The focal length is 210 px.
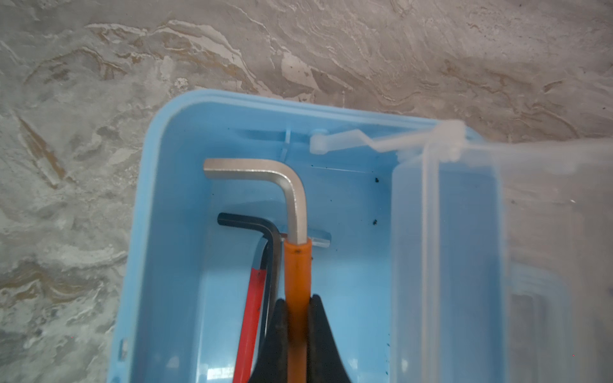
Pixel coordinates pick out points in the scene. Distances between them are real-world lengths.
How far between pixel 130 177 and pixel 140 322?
10.5 centimetres

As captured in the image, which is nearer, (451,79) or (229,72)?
(229,72)

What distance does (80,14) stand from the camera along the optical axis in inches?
6.12

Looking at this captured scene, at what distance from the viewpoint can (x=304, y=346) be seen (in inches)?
3.29

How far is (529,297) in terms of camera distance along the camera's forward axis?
0.565 ft

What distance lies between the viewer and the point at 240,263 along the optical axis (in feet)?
0.48

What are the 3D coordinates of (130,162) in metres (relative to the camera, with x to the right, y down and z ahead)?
(-0.112, -0.016, 0.149)

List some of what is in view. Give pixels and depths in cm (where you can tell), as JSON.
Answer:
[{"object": "black hex key", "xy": [262, 225], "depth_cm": 14.2}, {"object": "orange-handled hex key", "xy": [297, 265], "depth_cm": 8.8}, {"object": "tool kit", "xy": [172, 232]}]

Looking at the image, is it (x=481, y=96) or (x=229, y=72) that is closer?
(x=229, y=72)

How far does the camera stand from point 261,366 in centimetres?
6.0

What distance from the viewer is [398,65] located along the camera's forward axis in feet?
0.59

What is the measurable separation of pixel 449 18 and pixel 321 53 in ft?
0.41

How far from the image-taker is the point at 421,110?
17.8cm

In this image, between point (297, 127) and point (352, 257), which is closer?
point (297, 127)

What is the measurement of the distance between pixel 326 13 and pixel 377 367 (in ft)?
0.85

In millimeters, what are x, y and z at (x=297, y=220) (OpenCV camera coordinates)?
(3, 13, 94)

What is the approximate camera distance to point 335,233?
0.16 meters

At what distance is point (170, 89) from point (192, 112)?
0.09m
